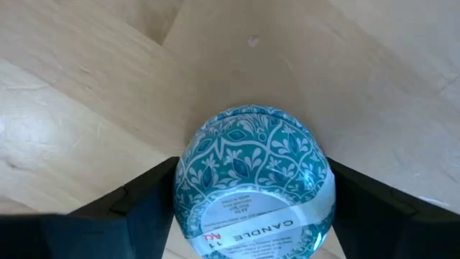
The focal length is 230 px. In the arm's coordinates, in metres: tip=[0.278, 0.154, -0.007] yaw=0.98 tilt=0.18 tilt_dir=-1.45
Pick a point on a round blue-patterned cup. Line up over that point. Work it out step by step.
Round blue-patterned cup: pixel (253, 188)
Spot straight below the gripper: (251, 167)
Offset right in the image ~ 0.001 m
Offset up in the image ~ 0.016 m (measured parallel to the ground, though from here the point appears below the landing spot)
Image right, in the arm's axes = (cos(yaw), sin(yaw)) = (cos(0.98), sin(0.98)) = (0.557, 0.830)
Image up, in the arm's axes = (-sin(yaw), cos(yaw)) = (-0.830, 0.557)
Move = offset right * image right + offset up * image up = 0.001 * (0.557, 0.830) + 0.016 * (-0.830, 0.557) = (-0.013, 0.010) m
New position = tip + move = (0.278, 0.154) + (-0.013, 0.010) = (0.265, 0.164) m
Length of the move = sqrt((-0.013)**2 + 0.010**2) = 0.016 m
Lined up before the move (within 0.02 m)? 0.016 < 0.02, so yes
